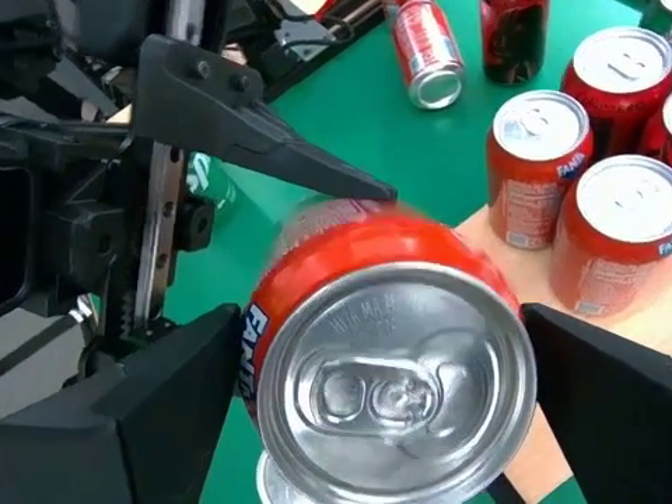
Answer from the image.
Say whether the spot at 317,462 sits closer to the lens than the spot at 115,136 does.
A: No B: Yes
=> B
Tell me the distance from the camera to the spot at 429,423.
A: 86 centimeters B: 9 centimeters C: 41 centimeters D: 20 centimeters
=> B
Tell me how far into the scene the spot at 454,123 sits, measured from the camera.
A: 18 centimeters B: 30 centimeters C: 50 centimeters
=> C
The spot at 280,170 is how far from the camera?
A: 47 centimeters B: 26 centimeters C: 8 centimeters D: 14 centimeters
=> D
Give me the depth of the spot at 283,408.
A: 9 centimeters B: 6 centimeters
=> A
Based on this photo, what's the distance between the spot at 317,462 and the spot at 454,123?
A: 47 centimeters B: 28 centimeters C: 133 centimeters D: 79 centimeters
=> A
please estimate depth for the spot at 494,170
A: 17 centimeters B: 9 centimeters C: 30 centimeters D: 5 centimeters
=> C
